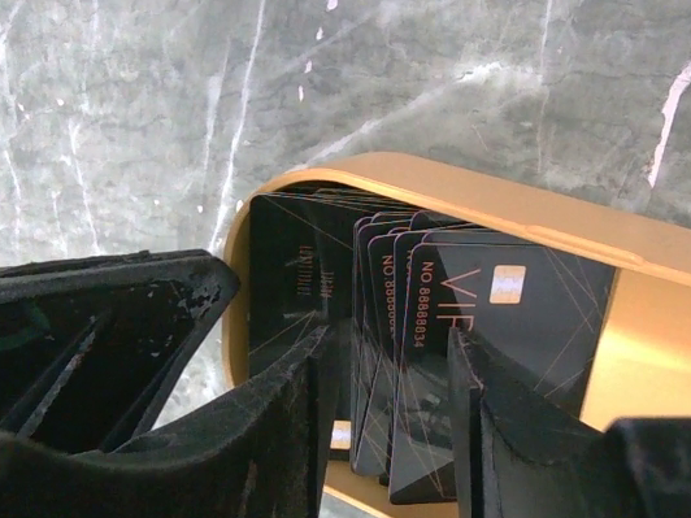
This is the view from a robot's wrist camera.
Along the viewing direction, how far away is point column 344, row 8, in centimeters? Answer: About 17.0 centimeters.
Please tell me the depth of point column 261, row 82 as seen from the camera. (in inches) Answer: About 7.6 inches.
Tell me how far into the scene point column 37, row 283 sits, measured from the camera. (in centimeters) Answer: About 13.1 centimeters.
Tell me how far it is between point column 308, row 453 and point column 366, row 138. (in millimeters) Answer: About 105 millimeters.
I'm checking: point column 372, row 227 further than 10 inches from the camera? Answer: No.
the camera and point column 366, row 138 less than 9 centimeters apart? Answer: No.
